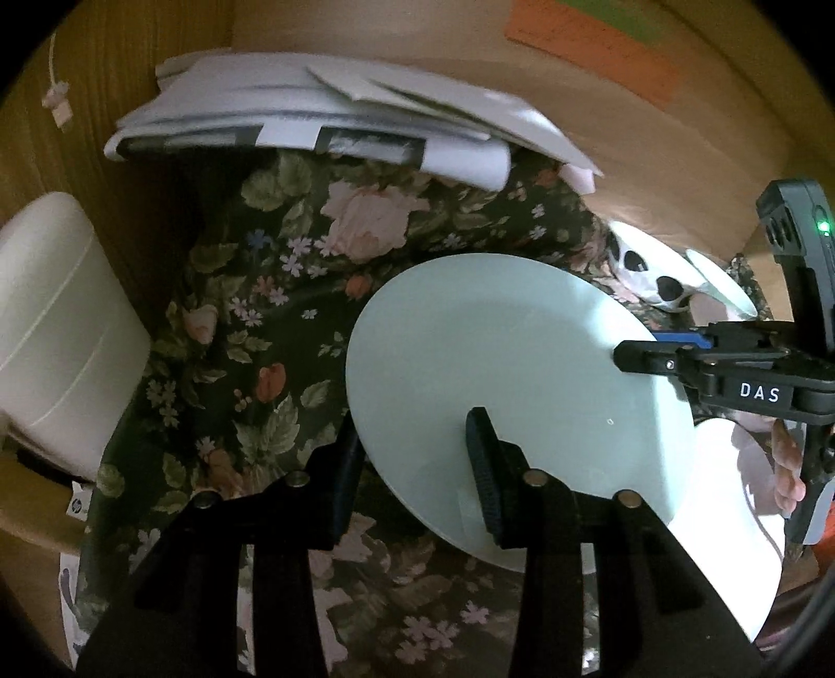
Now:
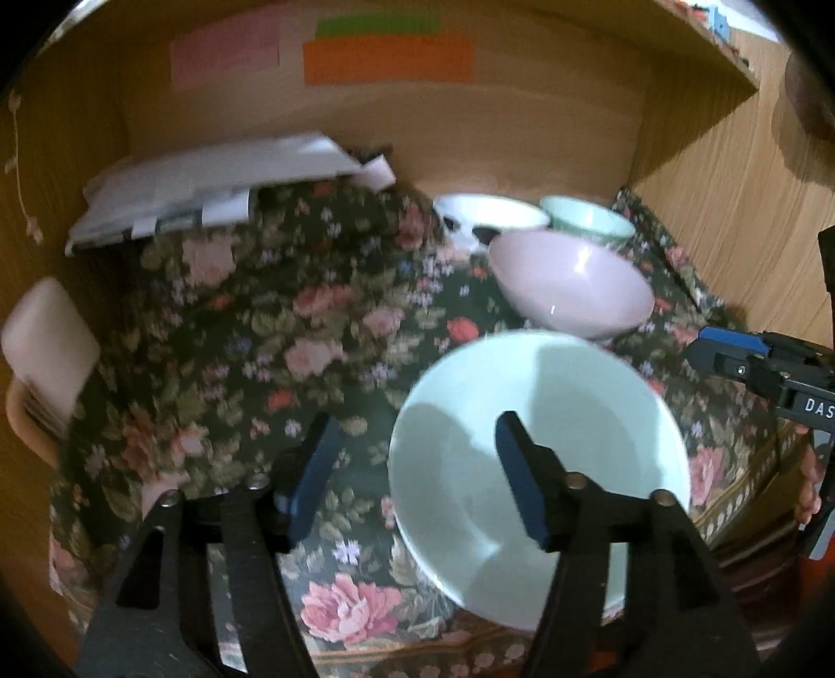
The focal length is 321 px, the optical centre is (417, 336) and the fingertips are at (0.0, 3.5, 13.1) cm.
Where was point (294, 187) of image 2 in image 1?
[518, 162]
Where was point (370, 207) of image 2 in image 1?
[574, 216]
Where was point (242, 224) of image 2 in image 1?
[455, 185]
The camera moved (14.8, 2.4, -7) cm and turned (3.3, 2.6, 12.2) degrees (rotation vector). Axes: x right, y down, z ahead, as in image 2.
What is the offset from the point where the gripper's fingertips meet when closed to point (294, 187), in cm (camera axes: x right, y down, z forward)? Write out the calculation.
Same point in image 1: (518, 162)
Lens distortion: too large to triangulate
Estimated depth ≈ 26.0 cm
Right of the camera ≈ -11.5 cm
Down from the camera ≈ -13.9 cm
From the fingertips = (right, down, depth) - fingertips = (-11.5, -13.9, 26.0) - (0.0, 3.5, 13.1) = (-11.5, -17.4, 12.9) cm
Would the fingertips close on that exact spot? no
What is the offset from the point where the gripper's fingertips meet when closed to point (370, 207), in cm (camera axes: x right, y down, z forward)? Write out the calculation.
Same point in image 1: (574, 216)
Lens distortion: too large to triangulate
Estimated depth ≈ 31.5 cm
Right of the camera ≈ -4.9 cm
Down from the camera ≈ -13.6 cm
From the fingertips = (right, down, depth) - fingertips = (-4.9, -13.6, 31.5) - (0.0, 3.5, 13.1) = (-4.9, -17.1, 18.4) cm
Would the fingertips close on that exact spot? no
